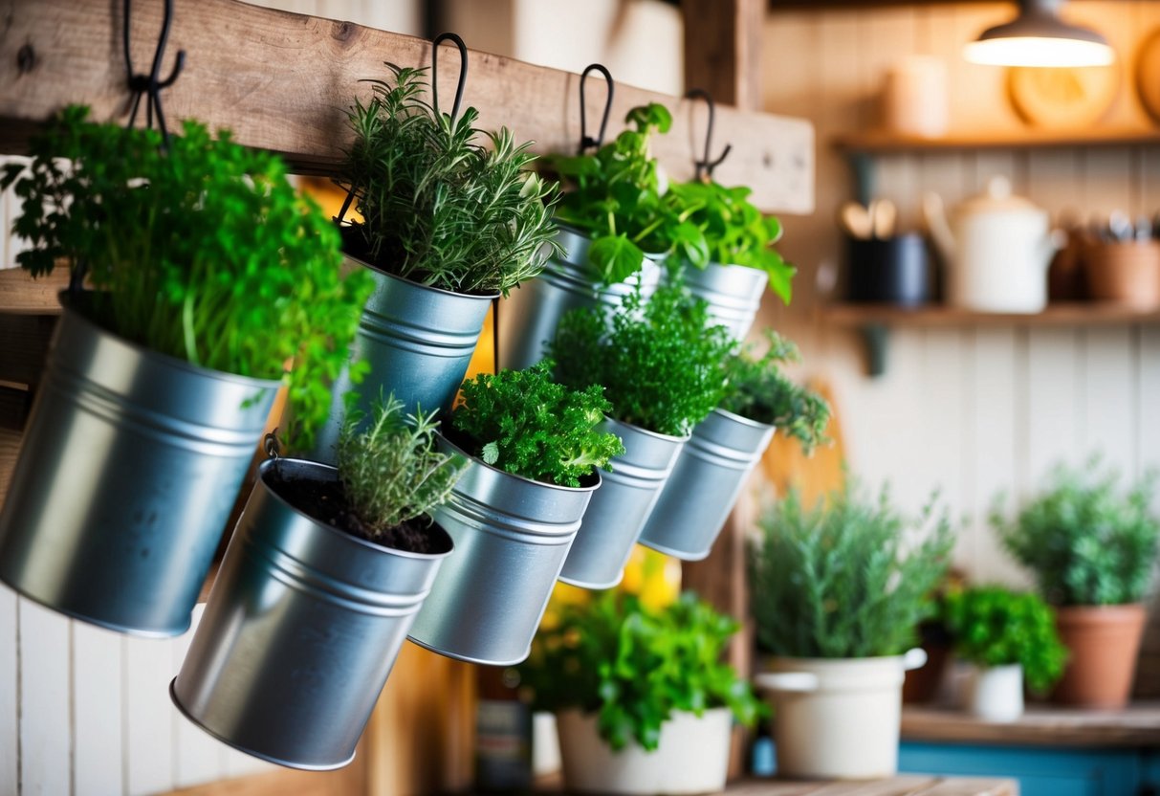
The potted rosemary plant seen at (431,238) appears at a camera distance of 5 ft.
